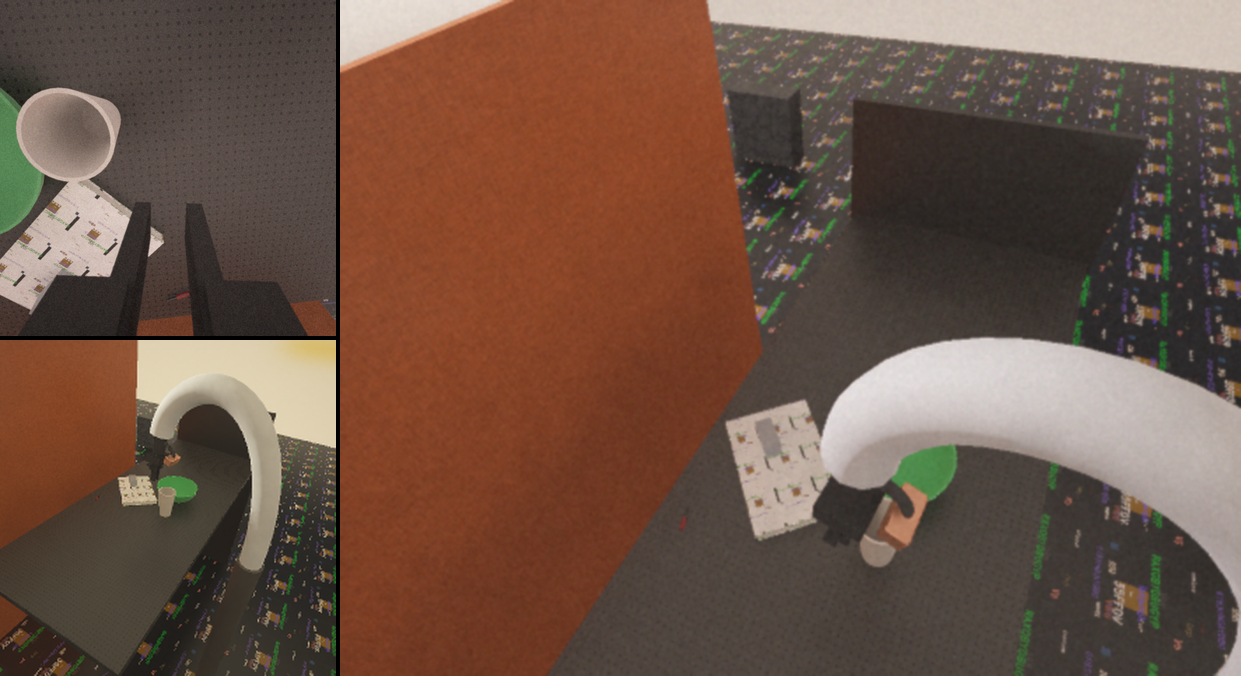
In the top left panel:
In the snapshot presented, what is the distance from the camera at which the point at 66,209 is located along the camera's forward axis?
265mm

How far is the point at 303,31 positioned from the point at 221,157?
16.0 centimetres

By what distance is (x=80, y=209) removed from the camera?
266 mm

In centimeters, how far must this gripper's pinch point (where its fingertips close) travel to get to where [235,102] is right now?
20.3

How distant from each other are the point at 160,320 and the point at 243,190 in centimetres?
65.7

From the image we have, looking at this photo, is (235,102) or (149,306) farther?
(149,306)

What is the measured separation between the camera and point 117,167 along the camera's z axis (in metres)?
0.270

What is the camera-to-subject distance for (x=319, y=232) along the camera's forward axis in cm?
32.8

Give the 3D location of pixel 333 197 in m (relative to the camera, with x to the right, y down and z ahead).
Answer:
(0.236, 0.042, 0.309)

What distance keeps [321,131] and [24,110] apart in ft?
1.041

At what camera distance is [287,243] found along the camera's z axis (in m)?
0.331

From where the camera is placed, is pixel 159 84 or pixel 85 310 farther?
pixel 159 84

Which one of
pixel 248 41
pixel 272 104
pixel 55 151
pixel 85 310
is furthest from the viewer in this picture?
pixel 272 104

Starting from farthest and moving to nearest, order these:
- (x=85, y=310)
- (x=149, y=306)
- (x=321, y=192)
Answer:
(x=149, y=306) → (x=321, y=192) → (x=85, y=310)

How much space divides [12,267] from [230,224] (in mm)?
303

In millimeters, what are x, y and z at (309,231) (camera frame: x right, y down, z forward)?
(213, 95, 326)

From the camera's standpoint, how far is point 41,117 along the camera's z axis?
16.3 cm

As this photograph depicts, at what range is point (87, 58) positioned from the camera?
22.7cm

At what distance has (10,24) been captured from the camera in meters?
0.212

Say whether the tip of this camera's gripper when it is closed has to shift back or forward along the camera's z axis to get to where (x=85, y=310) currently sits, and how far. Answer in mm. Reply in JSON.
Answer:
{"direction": "back", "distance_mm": 54}

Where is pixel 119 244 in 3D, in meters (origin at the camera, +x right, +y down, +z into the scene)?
(-0.064, 0.102, 0.288)

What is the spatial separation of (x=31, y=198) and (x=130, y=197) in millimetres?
110

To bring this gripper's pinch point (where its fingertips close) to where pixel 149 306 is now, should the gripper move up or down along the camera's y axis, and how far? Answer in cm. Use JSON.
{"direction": "down", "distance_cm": 20.4}

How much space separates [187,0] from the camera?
216 mm

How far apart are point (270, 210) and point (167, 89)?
220 mm

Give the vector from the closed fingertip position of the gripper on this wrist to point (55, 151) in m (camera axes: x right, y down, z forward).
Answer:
(-0.093, -0.036, 0.084)
